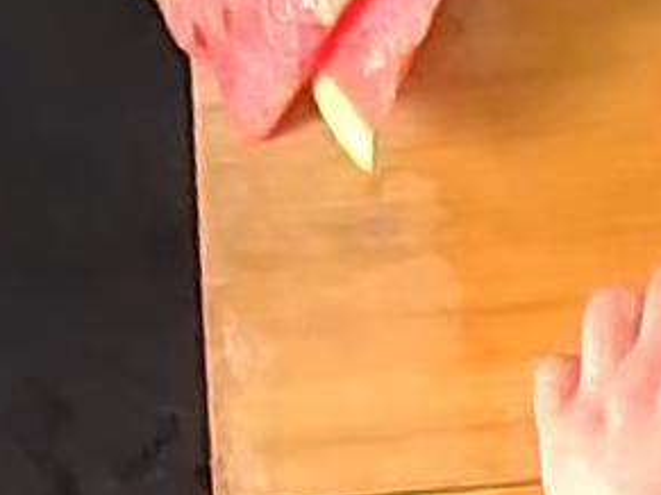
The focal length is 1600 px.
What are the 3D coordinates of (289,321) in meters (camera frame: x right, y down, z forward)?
(-0.013, 0.024, 0.524)

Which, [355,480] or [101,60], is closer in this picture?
[355,480]

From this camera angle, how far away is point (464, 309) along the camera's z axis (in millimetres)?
516

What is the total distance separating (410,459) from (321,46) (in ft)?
0.437

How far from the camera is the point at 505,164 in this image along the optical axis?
1.700ft

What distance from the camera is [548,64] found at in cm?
51.9

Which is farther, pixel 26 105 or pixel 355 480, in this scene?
pixel 26 105

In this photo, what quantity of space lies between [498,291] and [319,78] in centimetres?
8.9

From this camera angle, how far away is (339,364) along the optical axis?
1.703ft

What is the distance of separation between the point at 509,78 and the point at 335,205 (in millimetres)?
71

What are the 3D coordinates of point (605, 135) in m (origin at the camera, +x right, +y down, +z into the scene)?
(0.088, -0.036, 0.511)

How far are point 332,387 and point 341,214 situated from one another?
56 mm

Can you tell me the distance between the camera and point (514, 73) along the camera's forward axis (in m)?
0.522

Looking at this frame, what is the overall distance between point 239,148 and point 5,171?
0.086 meters

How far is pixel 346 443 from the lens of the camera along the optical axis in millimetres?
513

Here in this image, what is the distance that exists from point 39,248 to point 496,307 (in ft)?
0.529

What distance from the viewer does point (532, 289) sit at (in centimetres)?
51.3

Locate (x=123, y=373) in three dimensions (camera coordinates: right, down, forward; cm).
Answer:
(-6.9, 4.3, 55.4)

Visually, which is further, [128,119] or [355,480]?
[128,119]

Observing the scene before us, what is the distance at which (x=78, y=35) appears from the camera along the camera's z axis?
57.5cm

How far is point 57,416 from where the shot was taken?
0.549m
